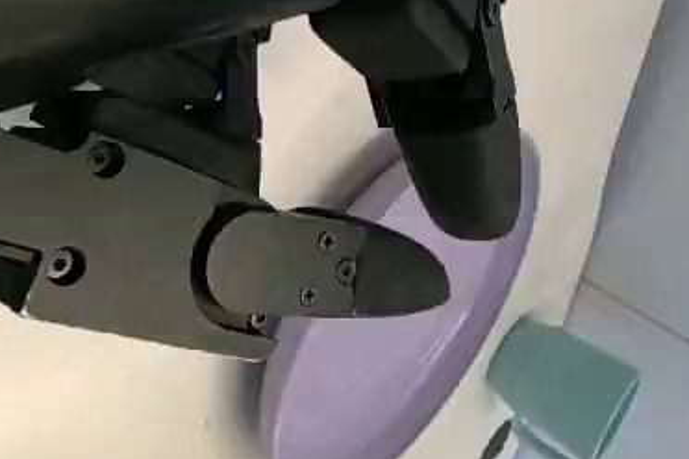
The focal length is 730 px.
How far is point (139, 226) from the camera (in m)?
0.092
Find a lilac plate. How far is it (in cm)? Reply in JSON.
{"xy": [386, 361], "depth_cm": 37.3}
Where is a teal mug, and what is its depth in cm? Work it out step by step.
Location: (562, 396)
Endpoints: (493, 359), (616, 426)
Size in pixels = √((616 − 493)² + (426 − 359)²) = 140 px
Actual size ≈ 9.5 cm
Distance = focal length × actual size ÷ size in pixels = 730 × 9.5 ÷ 140 = 49.5 cm
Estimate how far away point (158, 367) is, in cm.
23.9
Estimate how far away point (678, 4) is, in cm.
51.3
